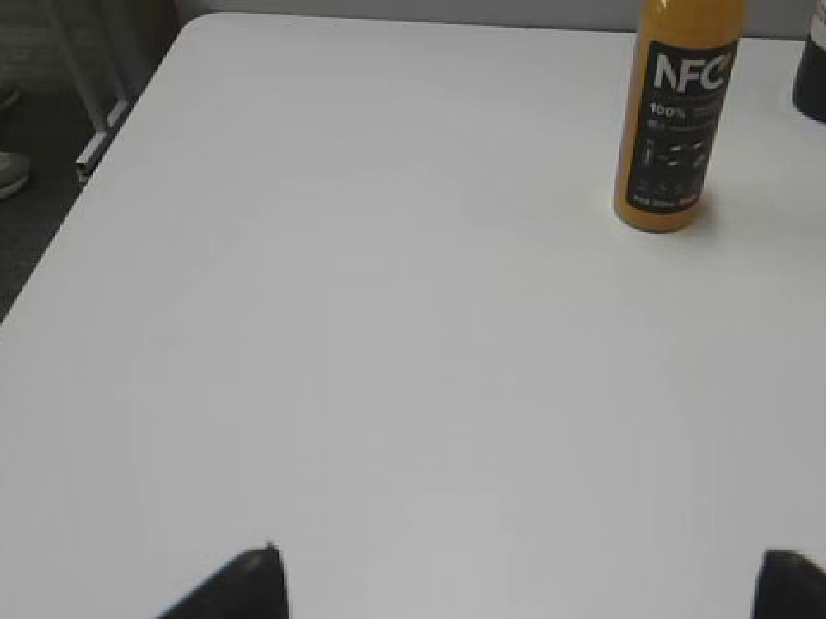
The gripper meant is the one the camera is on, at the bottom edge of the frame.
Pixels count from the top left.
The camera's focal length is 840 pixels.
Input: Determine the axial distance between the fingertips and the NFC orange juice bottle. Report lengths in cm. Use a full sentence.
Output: Along where the gripper points, the separation between its tips and the NFC orange juice bottle is 35.8 cm.
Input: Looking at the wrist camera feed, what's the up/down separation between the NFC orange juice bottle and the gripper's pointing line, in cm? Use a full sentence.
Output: In the gripper's frame, the NFC orange juice bottle sits relative to its pointing line, up or down, at 8.0 cm up.
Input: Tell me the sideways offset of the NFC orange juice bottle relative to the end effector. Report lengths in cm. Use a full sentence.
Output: The left/right displacement of the NFC orange juice bottle relative to the tool tip is 8.6 cm right.
